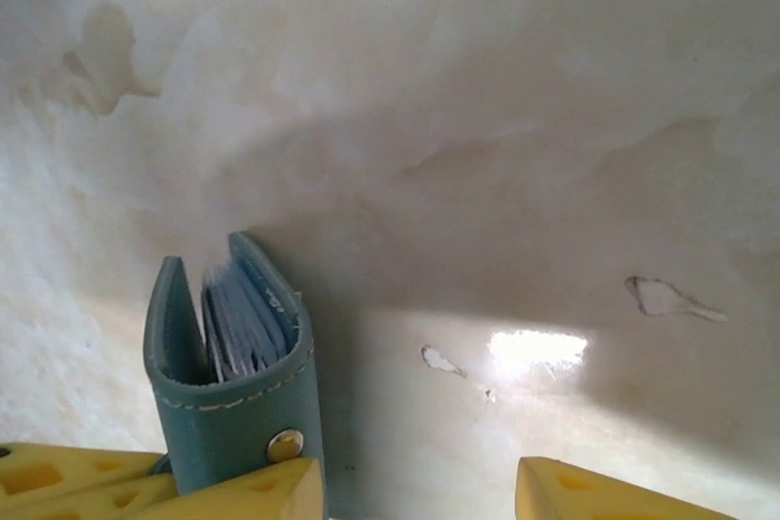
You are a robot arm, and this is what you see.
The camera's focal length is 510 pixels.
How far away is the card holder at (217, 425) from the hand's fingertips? Measured from the fingertips, the card holder at (217, 425) is 3.7 centimetres away.
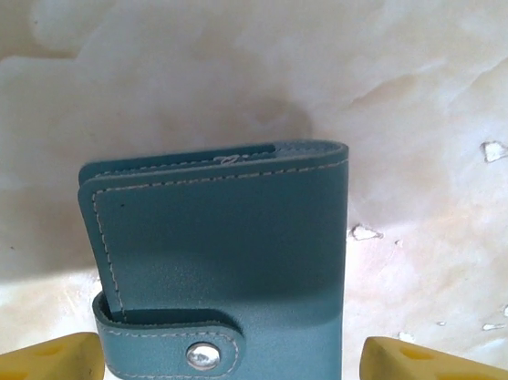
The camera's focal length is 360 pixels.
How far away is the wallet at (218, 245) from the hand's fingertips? Measured from the fingertips, the wallet at (218, 245) is 2.9 centimetres away.
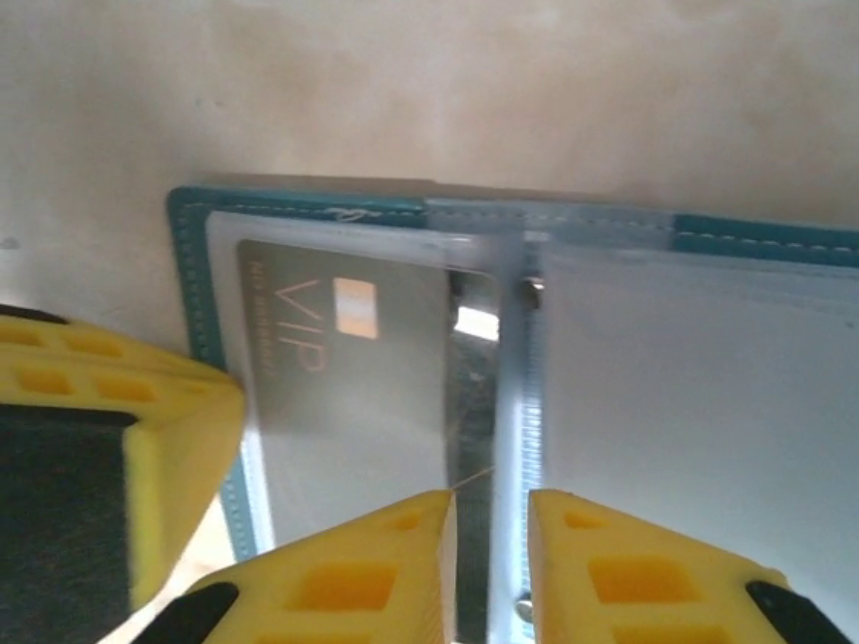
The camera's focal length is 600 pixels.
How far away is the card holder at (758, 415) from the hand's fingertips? Measured from the fingertips, the card holder at (758, 415) is 4.9 centimetres away.
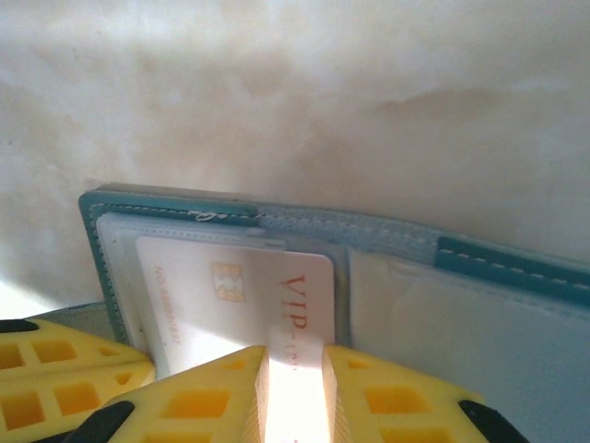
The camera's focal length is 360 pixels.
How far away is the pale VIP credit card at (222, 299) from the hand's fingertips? Measured from the fingertips, the pale VIP credit card at (222, 299) is 2.6 centimetres away.
